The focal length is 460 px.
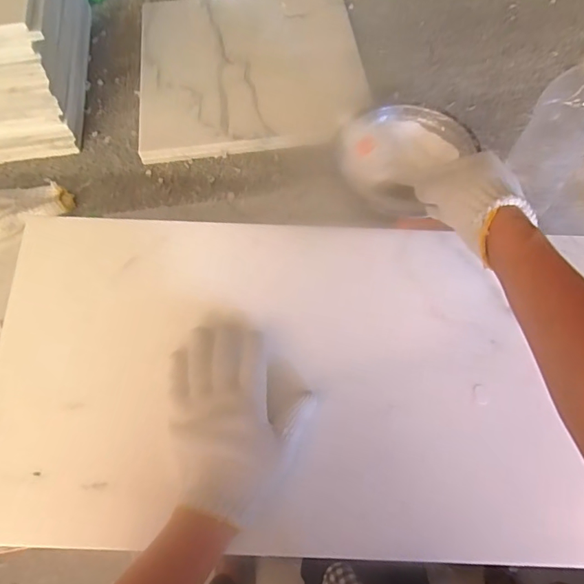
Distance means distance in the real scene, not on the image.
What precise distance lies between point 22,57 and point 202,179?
21.9 cm

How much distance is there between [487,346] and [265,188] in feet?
1.026

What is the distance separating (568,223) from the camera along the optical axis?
513 mm

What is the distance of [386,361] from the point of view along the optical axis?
436 millimetres

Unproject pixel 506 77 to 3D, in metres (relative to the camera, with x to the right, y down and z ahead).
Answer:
(0.301, -0.300, 0.645)

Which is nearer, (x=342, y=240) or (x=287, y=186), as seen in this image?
(x=342, y=240)

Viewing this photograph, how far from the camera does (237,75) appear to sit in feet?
2.081

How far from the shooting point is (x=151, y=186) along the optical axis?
57.4 centimetres

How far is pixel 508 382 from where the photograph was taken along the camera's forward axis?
1.336 ft

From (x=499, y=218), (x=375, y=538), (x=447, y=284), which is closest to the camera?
(x=499, y=218)

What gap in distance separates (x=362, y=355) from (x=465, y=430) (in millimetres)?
113

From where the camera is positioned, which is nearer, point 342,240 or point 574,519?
point 574,519

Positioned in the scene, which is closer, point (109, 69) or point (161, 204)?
point (161, 204)

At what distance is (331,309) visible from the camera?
449 mm

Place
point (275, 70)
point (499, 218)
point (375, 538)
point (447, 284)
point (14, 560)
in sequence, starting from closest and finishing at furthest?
point (499, 218), point (375, 538), point (447, 284), point (275, 70), point (14, 560)

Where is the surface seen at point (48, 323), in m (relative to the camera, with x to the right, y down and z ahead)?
(-0.231, 0.030, 0.444)

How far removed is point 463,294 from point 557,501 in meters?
0.190

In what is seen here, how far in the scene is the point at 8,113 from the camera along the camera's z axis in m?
0.541

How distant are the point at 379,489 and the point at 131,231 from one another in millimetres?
342

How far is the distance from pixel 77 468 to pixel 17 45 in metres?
0.429

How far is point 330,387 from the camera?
0.422 metres

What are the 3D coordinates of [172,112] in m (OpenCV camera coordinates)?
(-0.154, -0.232, 0.605)

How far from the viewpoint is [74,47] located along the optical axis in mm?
634
